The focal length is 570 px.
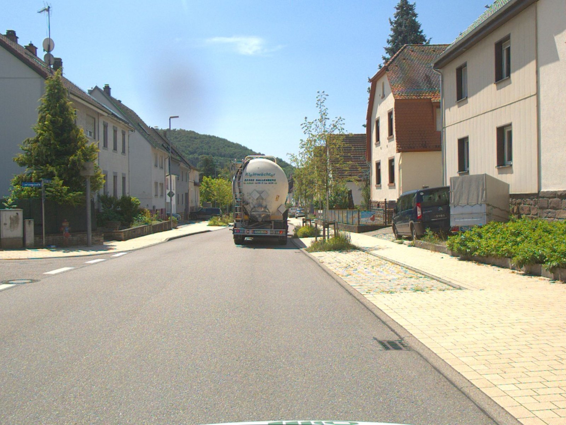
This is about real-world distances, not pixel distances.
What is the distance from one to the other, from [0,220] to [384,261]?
13.3 metres

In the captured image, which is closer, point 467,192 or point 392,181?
point 467,192

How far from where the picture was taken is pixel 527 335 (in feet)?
21.6

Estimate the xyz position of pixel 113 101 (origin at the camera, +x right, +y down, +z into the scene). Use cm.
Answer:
(-1672, -1043, 5633)

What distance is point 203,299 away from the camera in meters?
9.67

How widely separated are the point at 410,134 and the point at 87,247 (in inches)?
759

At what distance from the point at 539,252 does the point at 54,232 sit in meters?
17.5

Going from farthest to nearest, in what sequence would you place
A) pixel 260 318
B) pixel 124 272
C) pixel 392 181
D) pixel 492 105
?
pixel 392 181
pixel 492 105
pixel 124 272
pixel 260 318

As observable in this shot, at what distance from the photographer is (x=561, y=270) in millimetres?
10986

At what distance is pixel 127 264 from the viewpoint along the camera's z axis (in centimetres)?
1620

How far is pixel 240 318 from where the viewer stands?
803 centimetres

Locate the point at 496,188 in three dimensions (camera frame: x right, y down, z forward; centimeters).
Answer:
(669, -72, 1793)

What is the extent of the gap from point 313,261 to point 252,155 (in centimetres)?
910

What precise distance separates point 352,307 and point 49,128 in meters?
18.0

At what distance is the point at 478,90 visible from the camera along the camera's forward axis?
70.8ft

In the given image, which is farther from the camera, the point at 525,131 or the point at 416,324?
the point at 525,131

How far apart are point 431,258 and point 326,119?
305 inches

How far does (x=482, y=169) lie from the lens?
2145cm

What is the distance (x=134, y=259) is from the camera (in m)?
17.9

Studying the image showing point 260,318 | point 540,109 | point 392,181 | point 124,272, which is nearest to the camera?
point 260,318

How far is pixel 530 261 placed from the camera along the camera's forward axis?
39.1 feet

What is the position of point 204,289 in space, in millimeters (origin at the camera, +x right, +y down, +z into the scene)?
(-1494, 1403, 10951)

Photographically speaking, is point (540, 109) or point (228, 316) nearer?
point (228, 316)
